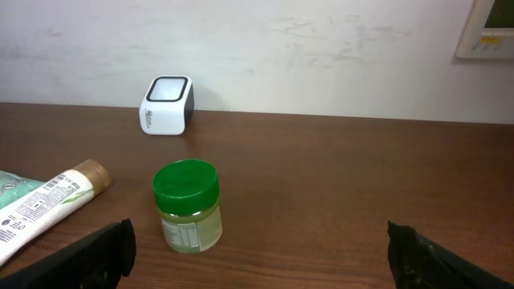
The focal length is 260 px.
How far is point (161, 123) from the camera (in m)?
0.517
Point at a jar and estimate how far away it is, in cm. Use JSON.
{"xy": [186, 185], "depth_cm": 25.7}
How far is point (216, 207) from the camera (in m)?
0.274
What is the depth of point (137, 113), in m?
0.632
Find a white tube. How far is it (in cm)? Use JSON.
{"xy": [40, 209], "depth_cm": 29.5}
